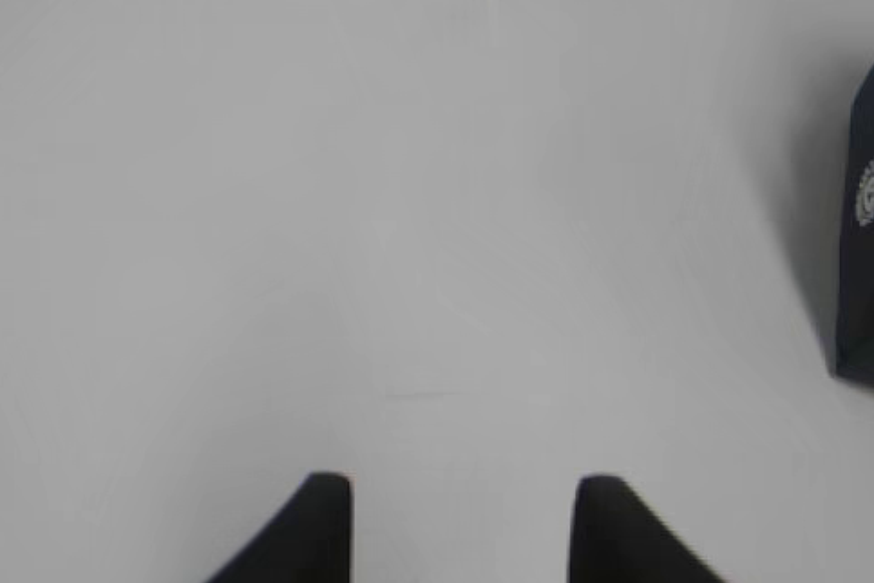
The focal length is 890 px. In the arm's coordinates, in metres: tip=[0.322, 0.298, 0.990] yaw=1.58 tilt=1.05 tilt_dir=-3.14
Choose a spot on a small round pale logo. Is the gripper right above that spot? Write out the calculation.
Small round pale logo: pixel (873, 191)
Where the gripper would land: below the image
Gap right in the image ≈ 0.197 m
Gap up in the image ≈ 0.249 m
Image right, in the arm's axes = (cos(yaw), sin(yaw)) = (cos(1.58), sin(1.58)) = (-0.009, 1.000)
Image up, in the arm's axes = (-sin(yaw), cos(yaw)) = (-1.000, -0.009)
Move = gap right × image right + gap up × image up = 0.197 × (-0.009, 1.000) + 0.249 × (-1.000, -0.009) = (-0.251, 0.195) m
Goal = tip + move = (0.322, 0.298) + (-0.251, 0.195) = (0.071, 0.493) m
Length of the move = √((-0.251)² + 0.195²) = 0.318 m
Lined up (within 0.02 m)? 0.318 ≥ 0.02, so no
